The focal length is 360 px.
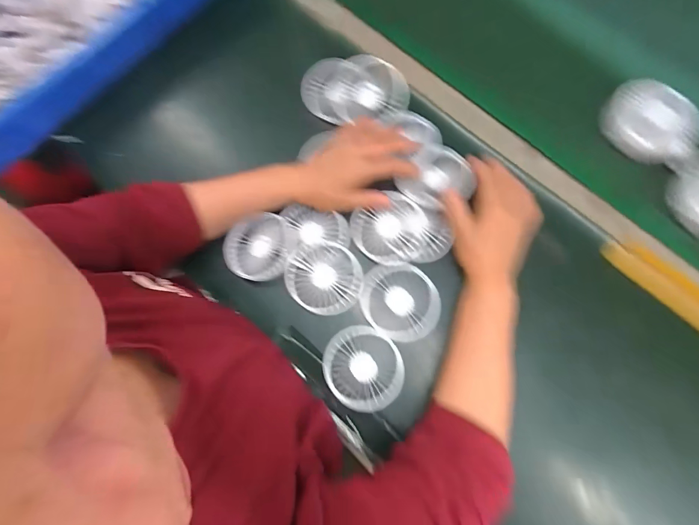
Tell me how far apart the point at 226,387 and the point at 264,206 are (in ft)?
0.822

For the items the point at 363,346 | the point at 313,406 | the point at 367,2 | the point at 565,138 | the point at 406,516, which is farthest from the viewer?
the point at 367,2

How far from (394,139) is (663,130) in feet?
1.090

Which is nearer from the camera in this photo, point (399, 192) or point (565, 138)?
point (399, 192)

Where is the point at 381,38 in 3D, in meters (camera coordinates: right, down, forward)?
(0.049, -0.343, 0.555)

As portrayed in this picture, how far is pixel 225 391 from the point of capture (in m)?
0.285

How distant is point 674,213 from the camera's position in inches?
18.05

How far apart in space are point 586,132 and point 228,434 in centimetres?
72.8

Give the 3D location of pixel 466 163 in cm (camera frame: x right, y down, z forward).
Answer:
(14.9, -12.6, 46.0)

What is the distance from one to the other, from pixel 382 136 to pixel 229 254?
0.253m

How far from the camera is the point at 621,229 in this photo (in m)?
0.450

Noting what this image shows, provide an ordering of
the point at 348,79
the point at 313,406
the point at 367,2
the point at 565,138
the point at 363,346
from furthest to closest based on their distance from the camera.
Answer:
1. the point at 367,2
2. the point at 565,138
3. the point at 348,79
4. the point at 363,346
5. the point at 313,406

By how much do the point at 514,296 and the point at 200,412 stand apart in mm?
339

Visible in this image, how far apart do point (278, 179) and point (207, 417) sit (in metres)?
0.294

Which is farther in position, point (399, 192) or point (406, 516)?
point (399, 192)

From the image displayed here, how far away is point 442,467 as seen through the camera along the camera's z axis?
0.315 m

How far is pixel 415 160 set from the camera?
473 millimetres

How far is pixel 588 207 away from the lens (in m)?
0.455

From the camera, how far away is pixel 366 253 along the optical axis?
46.3cm

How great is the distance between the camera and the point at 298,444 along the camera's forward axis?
310 millimetres

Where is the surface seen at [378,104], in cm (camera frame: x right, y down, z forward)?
(3.9, -21.4, 49.0)

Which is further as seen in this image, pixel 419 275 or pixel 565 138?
pixel 565 138

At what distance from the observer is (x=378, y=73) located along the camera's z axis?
483 mm
